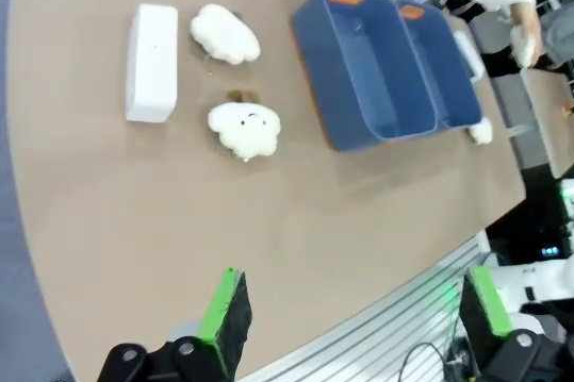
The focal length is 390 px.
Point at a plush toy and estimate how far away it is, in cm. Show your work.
Location: (248, 127)
Edge pixels: (223, 104), (274, 153)
Size in pixels = sqrt((274 - 223)**2 + (153 - 104)**2) = 71 px
True size ~ 9.2 cm
Depth = focal length * true size / size in pixels = 390 * 9.2 / 71 = 50.5 cm
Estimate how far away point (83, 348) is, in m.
0.30
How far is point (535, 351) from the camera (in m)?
0.08
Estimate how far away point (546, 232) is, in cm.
204.4
